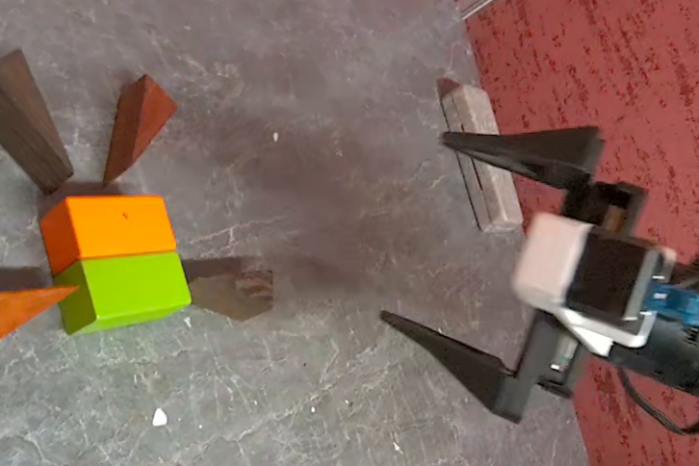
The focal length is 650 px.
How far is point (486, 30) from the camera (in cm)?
93.9
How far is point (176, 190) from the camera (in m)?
0.418
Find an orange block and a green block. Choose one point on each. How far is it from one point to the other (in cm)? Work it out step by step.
Orange block: at (93, 227), depth ≈ 32.8 cm
Green block: at (132, 292), depth ≈ 33.4 cm
Difference across the image ≈ 3.5 cm
Depth difference = 33.4 − 32.8 = 0.6 cm
Total distance = √(difference across the image² + depth difference²) = √(3.5² + 0.6²) = 3.6 cm
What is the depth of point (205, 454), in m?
0.374
